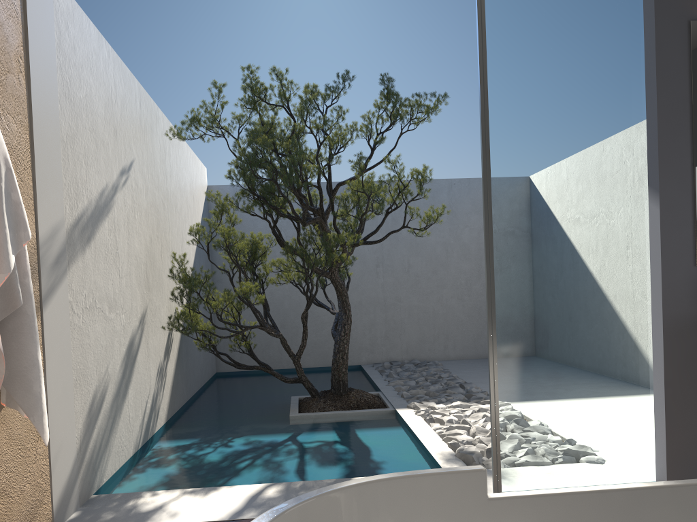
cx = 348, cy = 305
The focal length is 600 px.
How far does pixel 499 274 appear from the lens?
3.19m

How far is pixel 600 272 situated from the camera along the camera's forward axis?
127 inches

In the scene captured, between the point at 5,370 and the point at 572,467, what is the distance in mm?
2802

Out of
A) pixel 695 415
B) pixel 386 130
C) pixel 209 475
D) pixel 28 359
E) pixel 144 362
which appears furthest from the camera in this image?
pixel 386 130

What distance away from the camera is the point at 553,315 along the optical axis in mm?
3223

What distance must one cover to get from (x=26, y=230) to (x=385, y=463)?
8.81 ft

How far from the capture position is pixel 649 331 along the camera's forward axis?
327cm

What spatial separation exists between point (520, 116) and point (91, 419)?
3023 mm

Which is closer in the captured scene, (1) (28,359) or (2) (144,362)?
(1) (28,359)

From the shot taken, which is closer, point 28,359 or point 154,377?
point 28,359

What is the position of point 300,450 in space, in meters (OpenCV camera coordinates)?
(-0.36, 1.11, 4.57)

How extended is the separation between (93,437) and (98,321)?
2.37 ft

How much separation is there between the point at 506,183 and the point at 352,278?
5888 mm

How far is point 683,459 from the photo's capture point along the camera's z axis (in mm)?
3179

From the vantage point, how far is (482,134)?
10.3 feet

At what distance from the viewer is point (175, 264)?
6326mm

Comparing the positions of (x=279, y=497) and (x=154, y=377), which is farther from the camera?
(x=154, y=377)

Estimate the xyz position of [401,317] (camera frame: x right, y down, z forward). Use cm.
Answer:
(80, 20, 909)

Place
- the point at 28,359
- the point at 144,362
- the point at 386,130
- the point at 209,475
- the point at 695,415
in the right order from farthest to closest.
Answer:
the point at 386,130
the point at 144,362
the point at 209,475
the point at 695,415
the point at 28,359

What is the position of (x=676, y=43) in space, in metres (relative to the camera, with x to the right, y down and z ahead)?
(1.70, -1.36, 3.12)

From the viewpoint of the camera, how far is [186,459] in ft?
14.6

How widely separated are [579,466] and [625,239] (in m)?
1.25

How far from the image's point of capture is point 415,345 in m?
9.12
